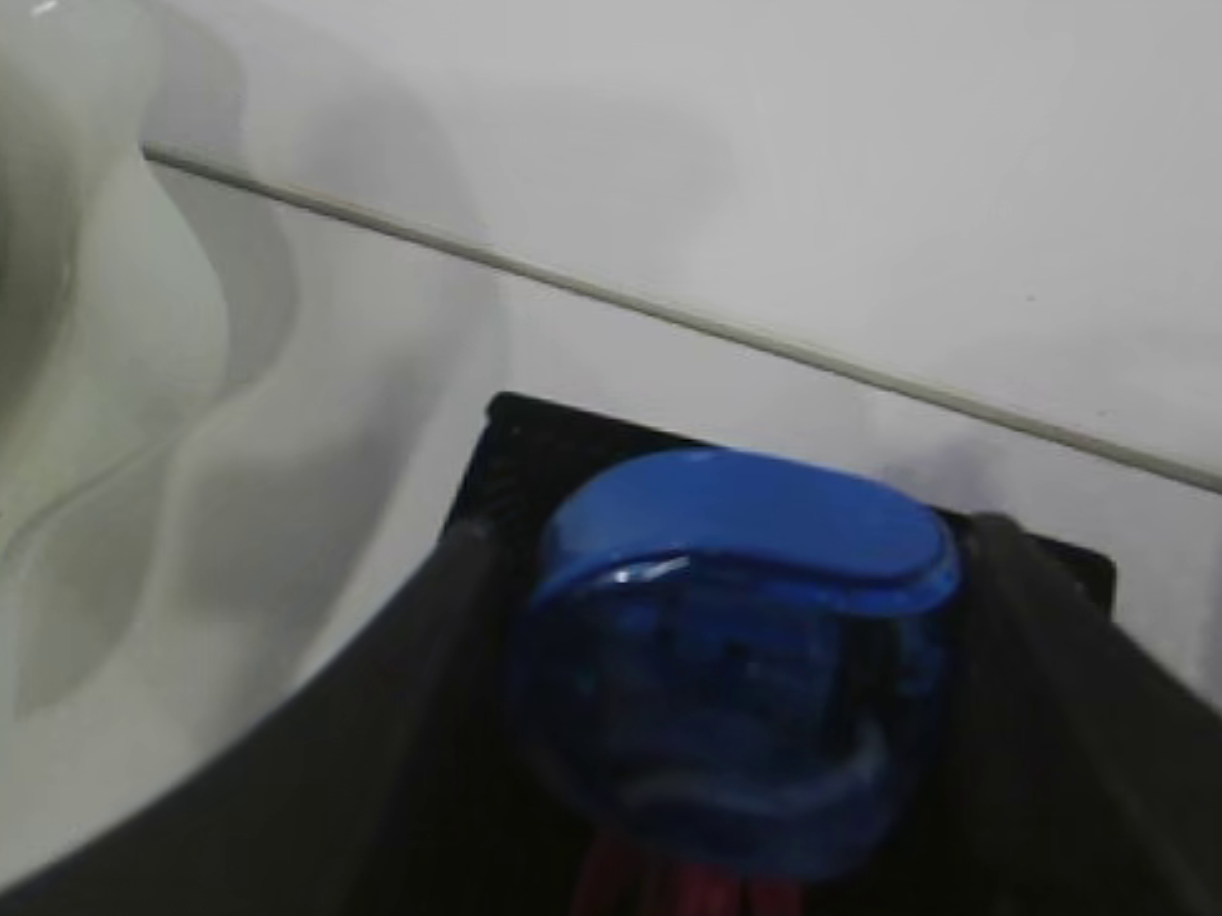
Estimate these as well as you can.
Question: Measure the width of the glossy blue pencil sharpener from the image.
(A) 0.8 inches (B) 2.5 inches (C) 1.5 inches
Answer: (C)

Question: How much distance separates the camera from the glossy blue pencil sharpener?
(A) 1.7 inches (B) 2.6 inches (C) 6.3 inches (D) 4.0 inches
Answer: (D)

